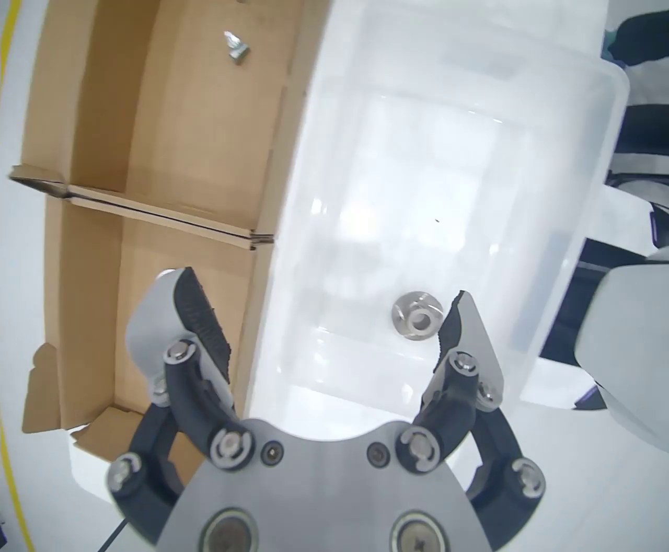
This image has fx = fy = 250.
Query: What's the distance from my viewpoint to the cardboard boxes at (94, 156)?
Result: It's 258 millimetres away.
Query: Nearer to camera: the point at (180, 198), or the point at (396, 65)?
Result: The point at (396, 65), by the look of it.
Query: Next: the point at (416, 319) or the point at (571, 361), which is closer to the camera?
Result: I'd say the point at (416, 319).
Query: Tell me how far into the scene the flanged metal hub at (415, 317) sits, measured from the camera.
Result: The flanged metal hub at (415, 317) sits about 268 millimetres away.
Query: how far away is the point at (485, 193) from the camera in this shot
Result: 257 millimetres from the camera.
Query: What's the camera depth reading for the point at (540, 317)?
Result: Somewhere near 274 millimetres.
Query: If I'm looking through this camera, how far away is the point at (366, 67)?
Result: I'd say 251 millimetres.
